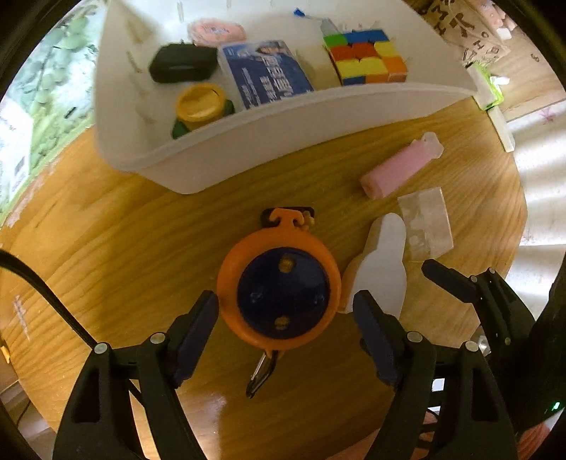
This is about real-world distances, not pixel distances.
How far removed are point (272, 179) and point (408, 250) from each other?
0.136m

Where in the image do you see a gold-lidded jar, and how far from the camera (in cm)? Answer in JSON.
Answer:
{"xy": [200, 104], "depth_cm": 10.2}

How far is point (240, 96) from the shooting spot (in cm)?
11.8

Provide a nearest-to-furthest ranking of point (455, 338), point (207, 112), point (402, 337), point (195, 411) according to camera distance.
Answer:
point (402, 337) < point (207, 112) < point (195, 411) < point (455, 338)

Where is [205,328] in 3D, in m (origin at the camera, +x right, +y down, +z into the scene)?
(-0.036, 0.043, 0.090)

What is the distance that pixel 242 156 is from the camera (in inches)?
4.40

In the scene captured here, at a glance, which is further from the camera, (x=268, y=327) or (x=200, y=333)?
(x=268, y=327)

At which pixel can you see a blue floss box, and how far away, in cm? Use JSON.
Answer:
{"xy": [265, 73], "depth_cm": 12.0}

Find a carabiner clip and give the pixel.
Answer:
(260, 375)

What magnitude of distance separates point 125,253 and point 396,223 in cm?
20.9

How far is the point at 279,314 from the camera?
0.379 ft

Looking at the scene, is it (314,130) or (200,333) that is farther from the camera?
(314,130)

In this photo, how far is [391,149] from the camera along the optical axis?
0.179 meters

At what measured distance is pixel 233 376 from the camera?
141mm

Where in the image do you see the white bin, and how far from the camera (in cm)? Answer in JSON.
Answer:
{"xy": [283, 124], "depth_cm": 8.8}

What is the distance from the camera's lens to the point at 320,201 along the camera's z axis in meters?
0.161

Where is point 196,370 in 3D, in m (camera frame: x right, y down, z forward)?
(-0.068, 0.104, 0.136)

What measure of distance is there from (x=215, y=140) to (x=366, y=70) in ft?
0.409

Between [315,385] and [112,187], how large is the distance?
9.22 inches

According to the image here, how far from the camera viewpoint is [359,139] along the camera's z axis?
17.2cm

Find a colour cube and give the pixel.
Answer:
[366,57]

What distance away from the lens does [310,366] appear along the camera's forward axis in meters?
0.154
